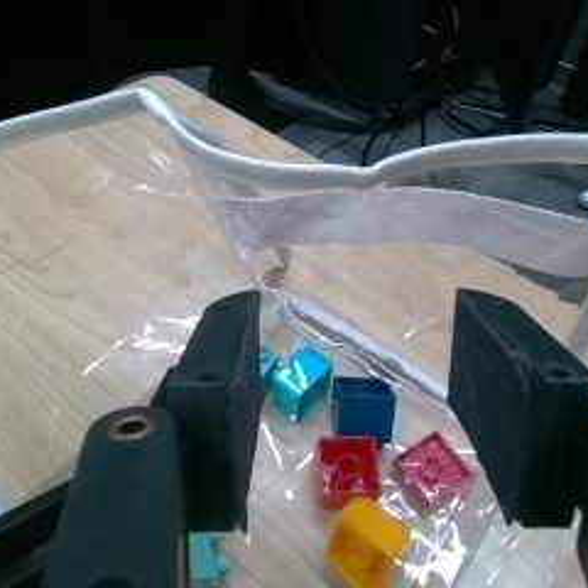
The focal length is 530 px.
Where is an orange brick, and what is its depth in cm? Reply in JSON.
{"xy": [363, 537], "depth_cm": 24.2}
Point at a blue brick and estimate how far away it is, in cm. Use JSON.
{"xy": [363, 407], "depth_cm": 29.4}
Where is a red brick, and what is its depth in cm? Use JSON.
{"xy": [346, 469], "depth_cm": 28.4}
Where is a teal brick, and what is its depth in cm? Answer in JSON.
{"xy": [302, 378], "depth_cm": 30.5}
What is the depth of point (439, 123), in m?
1.699
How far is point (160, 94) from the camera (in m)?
0.544
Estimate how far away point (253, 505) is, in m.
0.280
